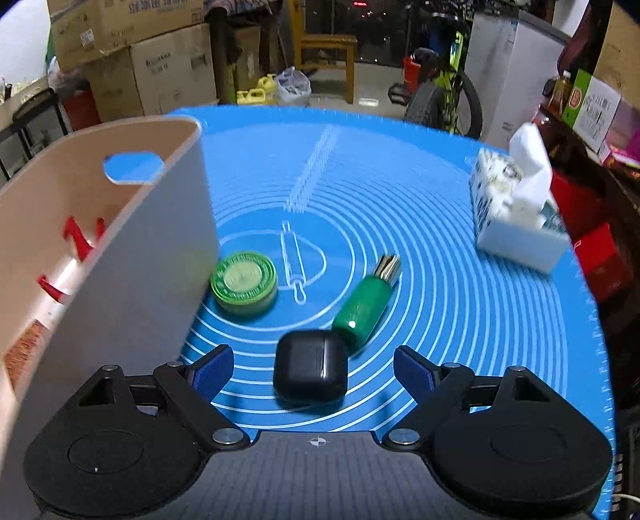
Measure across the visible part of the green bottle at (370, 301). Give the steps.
Real size ≈ 2.6 cm
Endpoints: (352, 290), (385, 310)
Apparent size = √((385 − 352)² + (310 − 290)²) = 39 px
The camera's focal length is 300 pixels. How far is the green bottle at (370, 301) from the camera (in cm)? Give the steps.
Distance = focal length × real size / apparent size = 300 × 2.6 / 39 = 20.0 cm
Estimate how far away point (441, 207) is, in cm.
29.6
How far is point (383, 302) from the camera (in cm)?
20.0
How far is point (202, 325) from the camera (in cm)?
20.8
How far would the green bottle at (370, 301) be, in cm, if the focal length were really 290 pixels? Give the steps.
Distance = focal length × real size / apparent size = 290 × 2.6 / 39 = 19.3 cm
